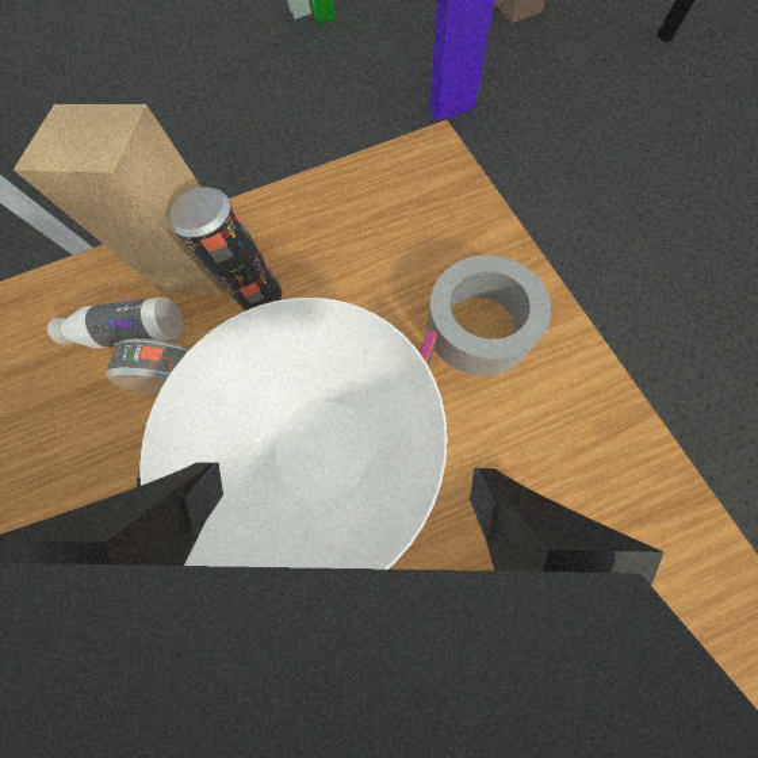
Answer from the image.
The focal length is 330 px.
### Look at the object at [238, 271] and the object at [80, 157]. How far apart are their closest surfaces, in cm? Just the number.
1.9

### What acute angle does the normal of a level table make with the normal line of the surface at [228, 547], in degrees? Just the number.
60

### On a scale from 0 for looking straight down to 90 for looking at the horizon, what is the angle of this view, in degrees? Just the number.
19

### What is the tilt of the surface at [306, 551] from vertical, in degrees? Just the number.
34

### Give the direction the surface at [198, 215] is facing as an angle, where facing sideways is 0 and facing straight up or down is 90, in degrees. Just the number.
90

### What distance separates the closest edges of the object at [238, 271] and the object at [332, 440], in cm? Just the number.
6.2

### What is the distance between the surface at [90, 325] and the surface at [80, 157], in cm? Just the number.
16.8

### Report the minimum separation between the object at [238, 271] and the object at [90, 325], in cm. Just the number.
6.9

